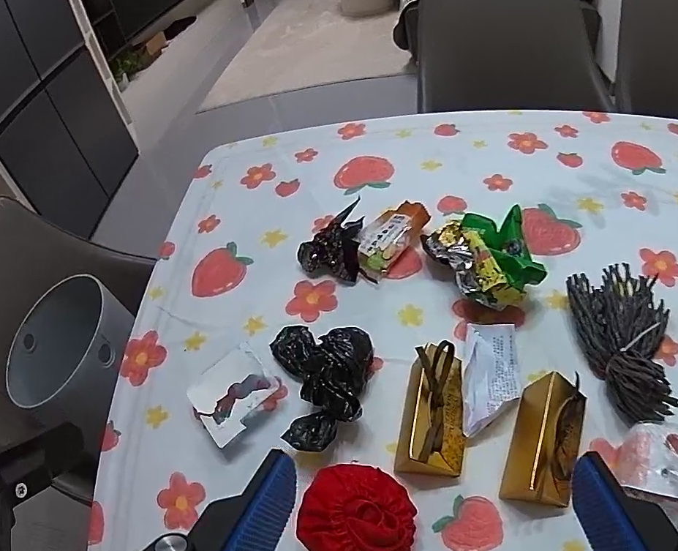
What is the depth value of the point at (270, 263)? Report lengths in cm.
Answer: 51.2 centimeters.
What is the depth value of the point at (360, 428)? Report lengths in cm.
Answer: 36.2 centimeters.
What is the depth value of the point at (400, 136)? Report lengths in cm.
Answer: 62.0 centimeters.
What is the depth value of the point at (151, 315)? Report lengths in cm.
Answer: 51.1 centimeters.
What is the depth value of the point at (358, 435)? Report lengths in cm.
Answer: 35.9 centimeters.
